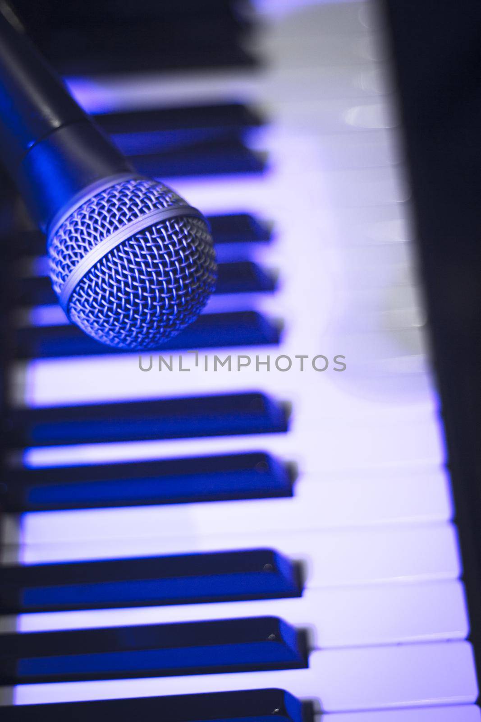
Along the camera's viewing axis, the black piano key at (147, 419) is 33.7 cm out.
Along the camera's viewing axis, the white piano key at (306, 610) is 32.0 cm out.
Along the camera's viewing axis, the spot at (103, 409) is 34.1 cm out.
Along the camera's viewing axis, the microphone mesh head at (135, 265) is 27.6 cm out.
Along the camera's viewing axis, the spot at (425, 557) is 32.6 cm out.
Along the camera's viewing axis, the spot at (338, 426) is 33.8 cm out.
